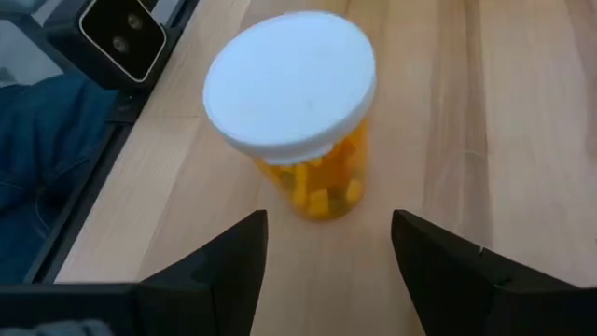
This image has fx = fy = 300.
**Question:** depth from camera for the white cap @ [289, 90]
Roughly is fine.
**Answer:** Roughly 7 cm.

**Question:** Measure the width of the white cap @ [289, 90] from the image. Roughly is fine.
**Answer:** My estimate is 4 cm.

